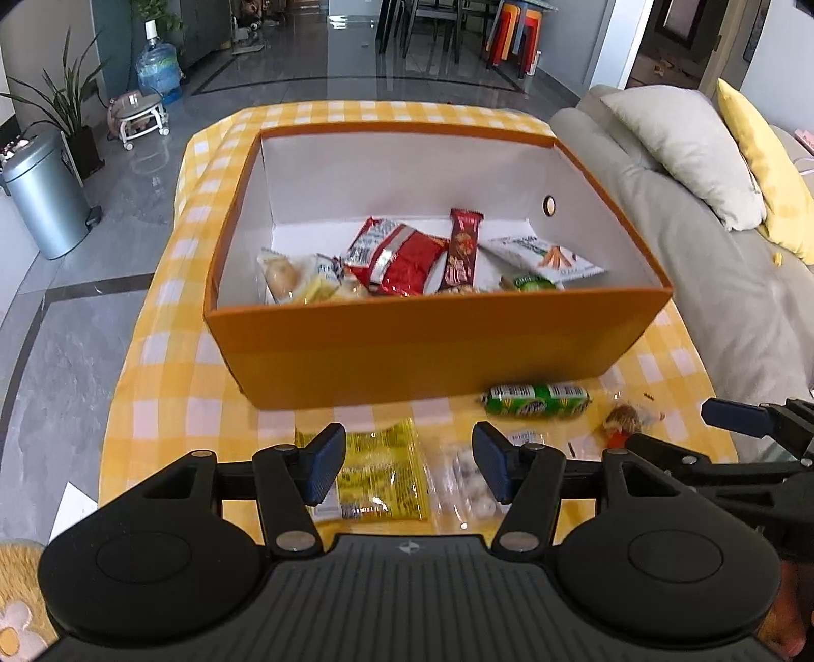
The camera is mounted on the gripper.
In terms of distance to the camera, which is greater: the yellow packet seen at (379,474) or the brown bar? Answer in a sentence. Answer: The brown bar, it's more distant.
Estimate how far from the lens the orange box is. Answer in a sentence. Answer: It's about 22.3 cm away.
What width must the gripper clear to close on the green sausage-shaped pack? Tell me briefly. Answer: Something like 2.3 cm.
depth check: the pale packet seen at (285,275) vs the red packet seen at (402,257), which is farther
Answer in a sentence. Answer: The red packet is the more distant one.
